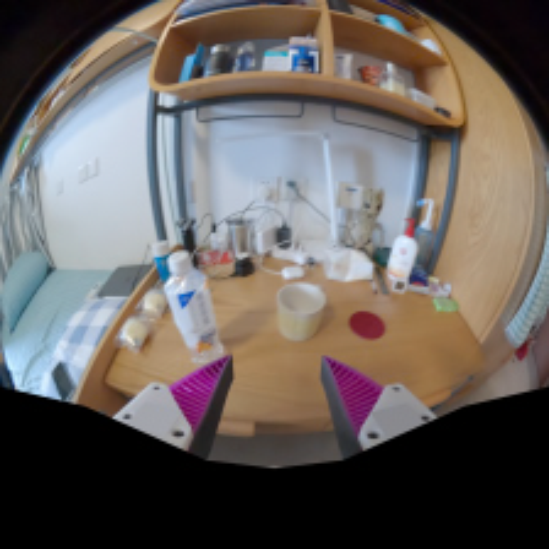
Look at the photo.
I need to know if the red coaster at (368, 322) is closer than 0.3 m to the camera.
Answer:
no
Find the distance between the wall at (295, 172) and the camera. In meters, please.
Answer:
That's 0.655 m.
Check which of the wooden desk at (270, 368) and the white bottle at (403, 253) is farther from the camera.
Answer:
The white bottle is deeper.
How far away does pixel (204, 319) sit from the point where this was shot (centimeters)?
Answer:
It's about 32.9 cm away.
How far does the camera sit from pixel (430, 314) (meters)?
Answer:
0.480 m, roughly.
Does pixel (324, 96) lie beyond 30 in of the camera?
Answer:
no
